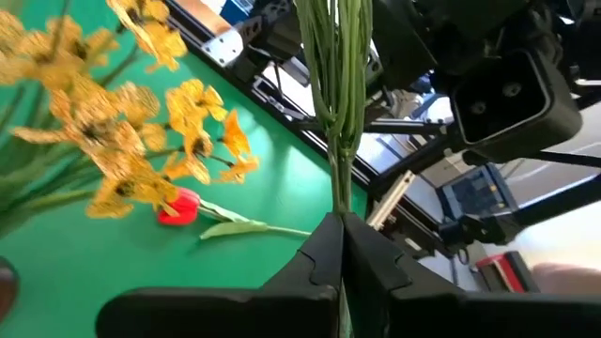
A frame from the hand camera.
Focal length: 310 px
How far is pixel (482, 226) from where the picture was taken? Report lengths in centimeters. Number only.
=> 69.5
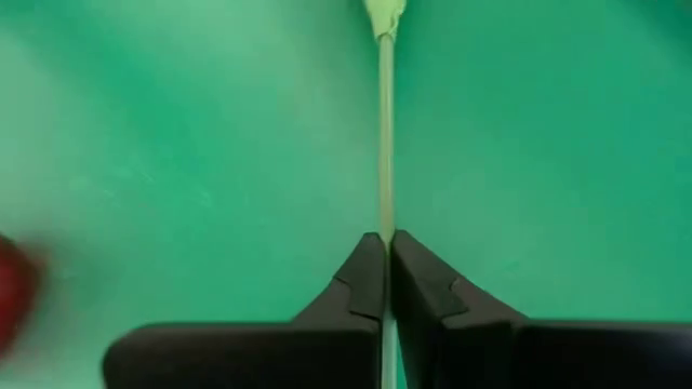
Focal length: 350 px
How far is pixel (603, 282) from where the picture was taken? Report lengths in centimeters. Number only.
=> 11.6
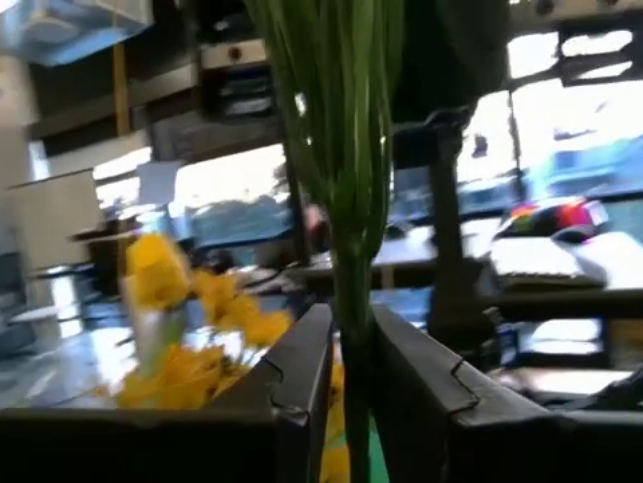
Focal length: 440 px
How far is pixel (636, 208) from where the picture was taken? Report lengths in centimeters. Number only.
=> 274.7
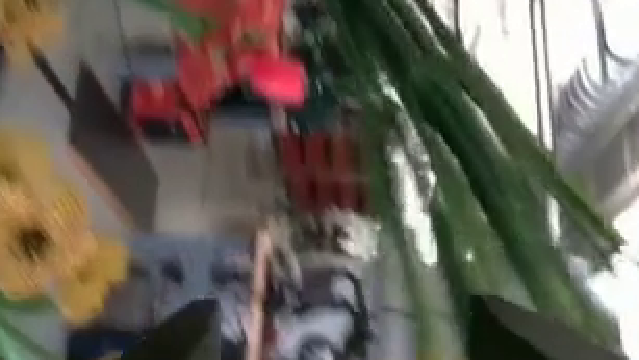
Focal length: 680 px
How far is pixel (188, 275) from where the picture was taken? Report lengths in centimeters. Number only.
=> 357.5
